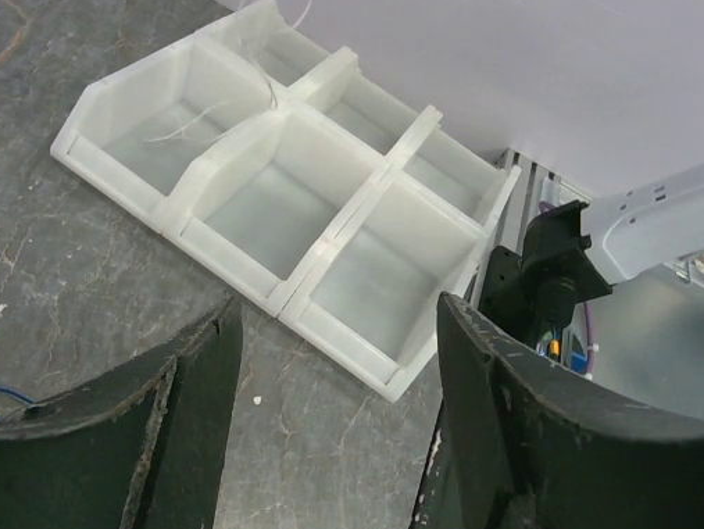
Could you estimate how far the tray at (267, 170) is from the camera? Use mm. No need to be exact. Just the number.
573
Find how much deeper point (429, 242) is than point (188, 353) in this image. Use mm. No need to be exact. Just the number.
454
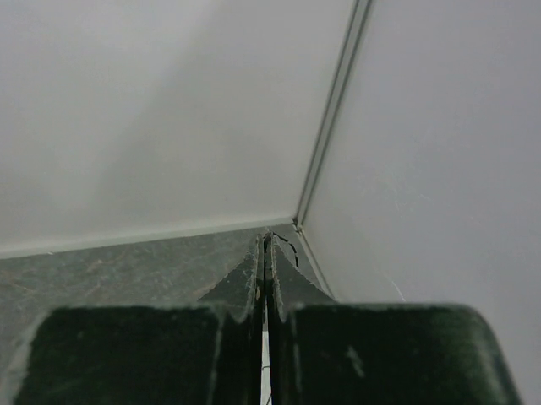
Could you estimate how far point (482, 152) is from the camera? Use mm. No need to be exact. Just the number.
414
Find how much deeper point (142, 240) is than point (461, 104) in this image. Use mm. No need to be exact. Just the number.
367
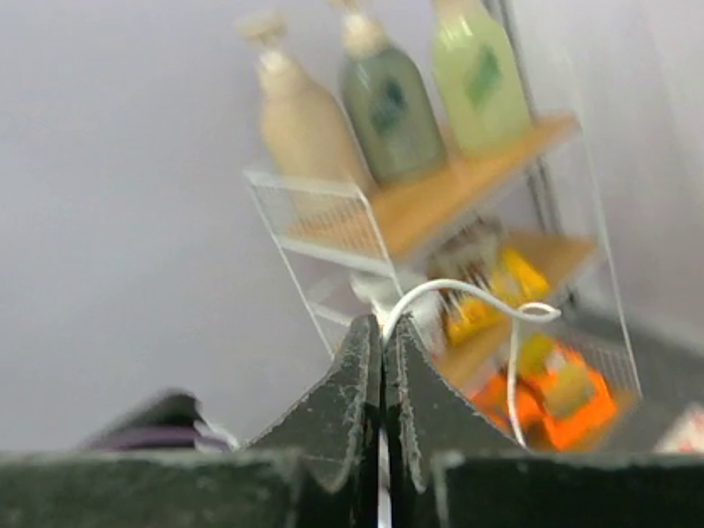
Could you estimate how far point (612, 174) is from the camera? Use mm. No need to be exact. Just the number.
911
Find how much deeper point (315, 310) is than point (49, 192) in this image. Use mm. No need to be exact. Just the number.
195
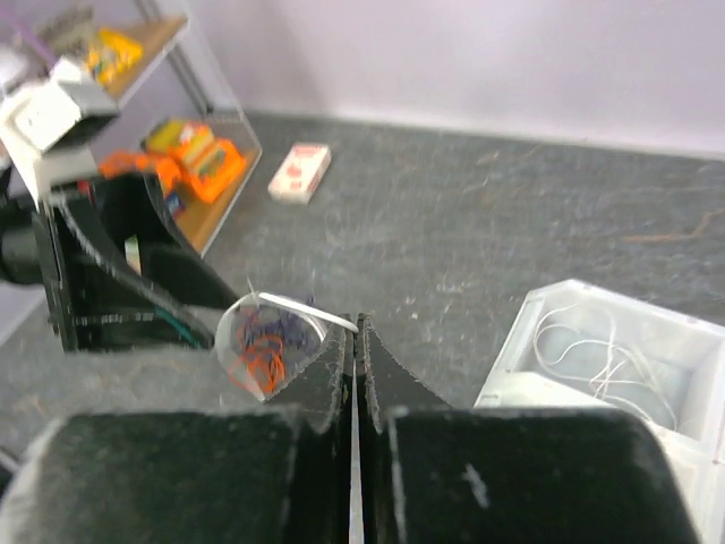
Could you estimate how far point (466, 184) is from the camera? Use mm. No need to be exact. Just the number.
659
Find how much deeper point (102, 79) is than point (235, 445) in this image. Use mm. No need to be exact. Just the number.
510
